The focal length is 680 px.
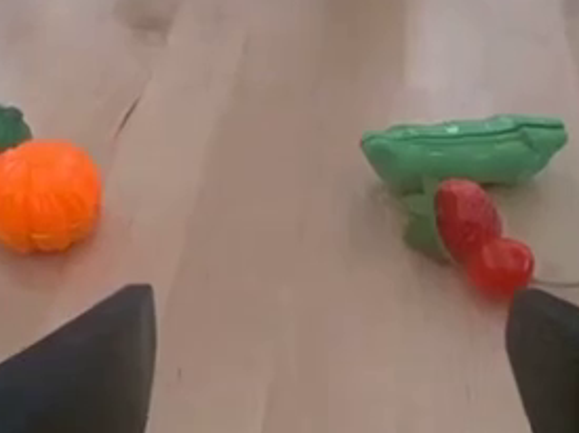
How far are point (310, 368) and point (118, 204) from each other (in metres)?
0.126

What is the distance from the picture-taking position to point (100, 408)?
83mm

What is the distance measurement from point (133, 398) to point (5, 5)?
1.432 ft

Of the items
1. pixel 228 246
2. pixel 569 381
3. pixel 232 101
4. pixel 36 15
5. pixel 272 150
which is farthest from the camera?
pixel 36 15

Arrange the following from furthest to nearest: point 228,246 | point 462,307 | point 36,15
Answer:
point 36,15
point 228,246
point 462,307

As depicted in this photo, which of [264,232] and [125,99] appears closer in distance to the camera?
[264,232]

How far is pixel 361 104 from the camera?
37.6cm

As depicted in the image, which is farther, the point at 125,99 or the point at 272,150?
the point at 125,99

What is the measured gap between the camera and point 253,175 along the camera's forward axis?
0.338 meters

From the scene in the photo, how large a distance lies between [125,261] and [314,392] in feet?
0.341

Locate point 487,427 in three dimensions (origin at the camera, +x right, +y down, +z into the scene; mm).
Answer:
(70, 75, 245)

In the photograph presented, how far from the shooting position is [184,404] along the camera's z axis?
0.252 meters

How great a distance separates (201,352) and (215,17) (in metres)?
0.254

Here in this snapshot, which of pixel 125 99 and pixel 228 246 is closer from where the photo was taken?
pixel 228 246

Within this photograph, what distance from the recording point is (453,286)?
0.289m

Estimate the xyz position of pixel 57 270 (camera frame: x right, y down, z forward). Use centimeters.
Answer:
(-10.2, 2.4, 29.7)

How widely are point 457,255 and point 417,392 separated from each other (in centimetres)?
6.1

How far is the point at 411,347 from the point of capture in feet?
0.881

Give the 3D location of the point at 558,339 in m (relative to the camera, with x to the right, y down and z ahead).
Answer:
(0.036, 0.017, 0.093)

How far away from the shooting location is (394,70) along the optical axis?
39.8 centimetres

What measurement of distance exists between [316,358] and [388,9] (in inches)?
10.45

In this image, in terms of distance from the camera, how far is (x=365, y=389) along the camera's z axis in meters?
0.256

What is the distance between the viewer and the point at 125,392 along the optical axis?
92 millimetres
